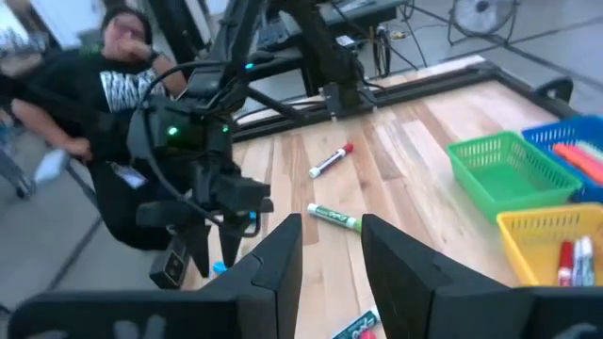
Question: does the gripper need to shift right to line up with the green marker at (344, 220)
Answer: yep

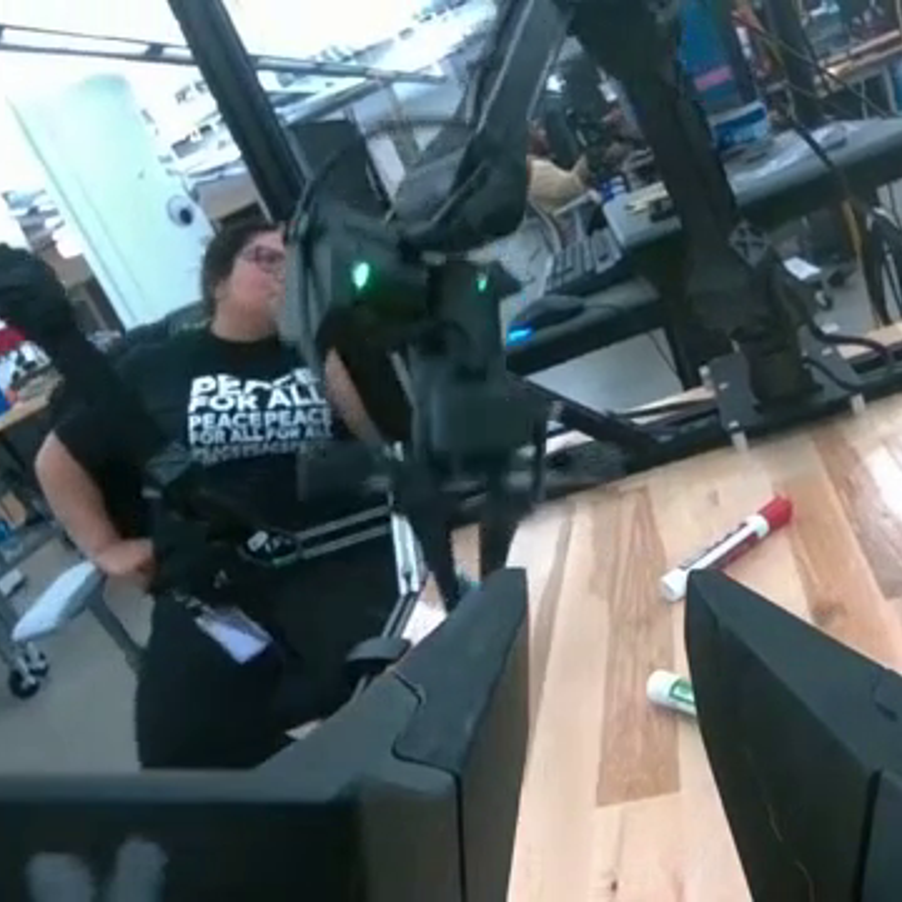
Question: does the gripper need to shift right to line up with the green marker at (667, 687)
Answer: yep

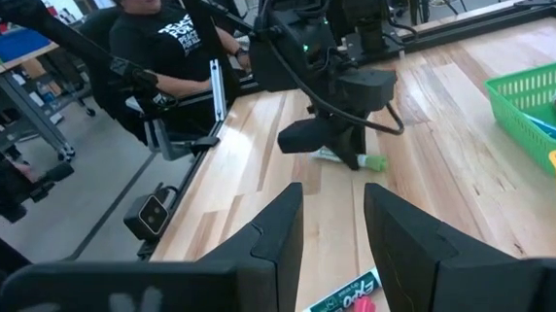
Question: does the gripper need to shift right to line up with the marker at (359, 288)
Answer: yep

